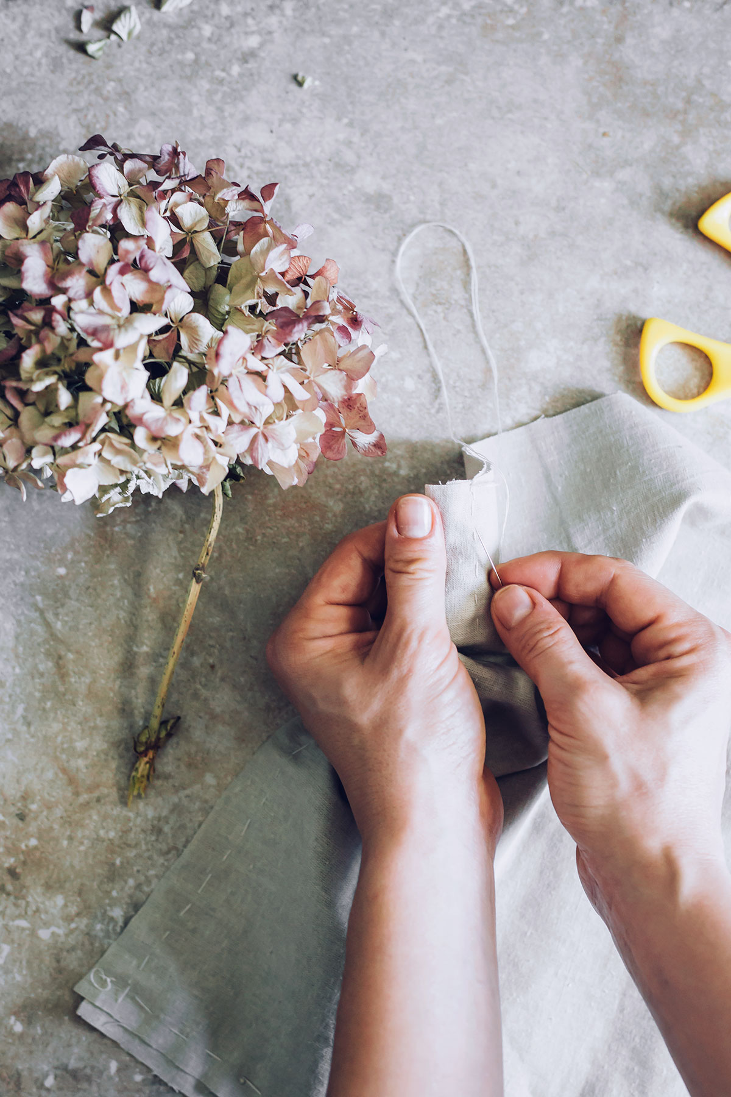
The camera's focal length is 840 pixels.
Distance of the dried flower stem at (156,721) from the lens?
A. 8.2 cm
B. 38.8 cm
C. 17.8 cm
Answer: B
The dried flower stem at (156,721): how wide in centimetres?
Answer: 0.4 cm
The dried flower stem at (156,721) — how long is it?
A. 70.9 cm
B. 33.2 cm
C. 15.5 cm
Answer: C
